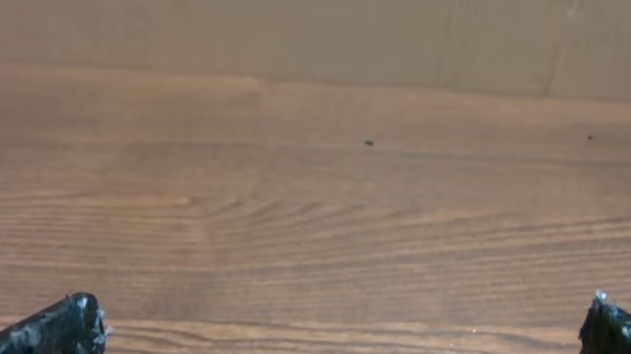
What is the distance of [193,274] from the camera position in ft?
1.109

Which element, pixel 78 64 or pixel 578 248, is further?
pixel 78 64

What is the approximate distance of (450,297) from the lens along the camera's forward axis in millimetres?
329

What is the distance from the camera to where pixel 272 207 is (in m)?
0.401

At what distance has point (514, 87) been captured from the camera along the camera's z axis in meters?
0.619

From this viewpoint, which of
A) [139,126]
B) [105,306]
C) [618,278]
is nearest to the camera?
[105,306]

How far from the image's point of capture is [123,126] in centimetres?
49.6

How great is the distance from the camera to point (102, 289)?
0.324 metres

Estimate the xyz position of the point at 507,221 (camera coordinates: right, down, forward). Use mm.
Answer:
(158, 36, 399)

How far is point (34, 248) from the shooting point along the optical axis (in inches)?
13.85

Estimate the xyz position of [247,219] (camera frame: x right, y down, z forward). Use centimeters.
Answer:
(-5.2, 3.2, 38.7)

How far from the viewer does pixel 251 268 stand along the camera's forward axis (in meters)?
0.344

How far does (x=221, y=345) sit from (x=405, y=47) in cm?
43.0

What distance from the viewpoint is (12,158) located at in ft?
1.446

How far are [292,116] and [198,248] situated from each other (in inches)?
8.58

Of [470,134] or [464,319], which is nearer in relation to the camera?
[464,319]

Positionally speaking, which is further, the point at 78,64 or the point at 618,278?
the point at 78,64

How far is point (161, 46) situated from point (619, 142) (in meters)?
0.545

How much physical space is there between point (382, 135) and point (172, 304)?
276 millimetres

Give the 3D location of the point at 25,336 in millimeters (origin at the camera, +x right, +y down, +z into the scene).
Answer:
(-44, 24, 79)

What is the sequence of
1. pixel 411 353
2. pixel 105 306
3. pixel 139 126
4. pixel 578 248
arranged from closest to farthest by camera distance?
1. pixel 411 353
2. pixel 105 306
3. pixel 578 248
4. pixel 139 126

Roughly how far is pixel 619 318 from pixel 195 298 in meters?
0.275

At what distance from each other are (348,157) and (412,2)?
8.95 inches
